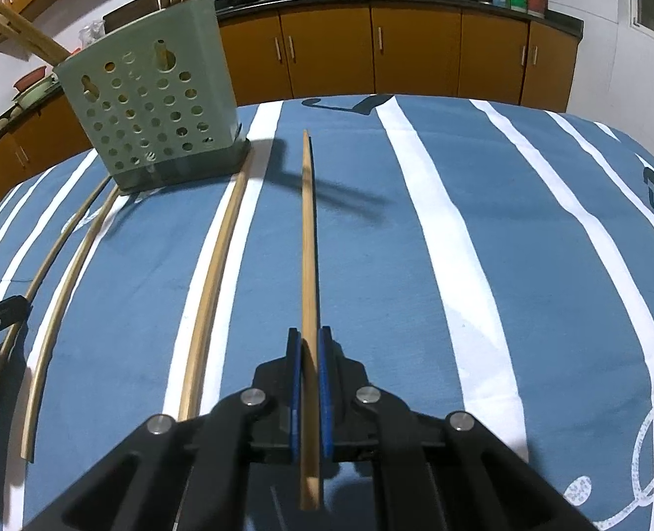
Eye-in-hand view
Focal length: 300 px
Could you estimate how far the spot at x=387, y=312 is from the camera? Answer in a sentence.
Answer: It's 0.140 m away.
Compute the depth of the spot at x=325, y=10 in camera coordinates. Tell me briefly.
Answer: Close to 0.918 m.
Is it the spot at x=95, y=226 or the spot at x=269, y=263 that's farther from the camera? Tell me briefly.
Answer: The spot at x=95, y=226.
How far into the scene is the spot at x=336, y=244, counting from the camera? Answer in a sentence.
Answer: The depth is 0.170 m.
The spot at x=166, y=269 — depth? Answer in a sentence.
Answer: The spot at x=166, y=269 sits about 0.168 m away.
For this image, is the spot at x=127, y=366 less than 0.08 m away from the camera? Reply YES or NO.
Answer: NO
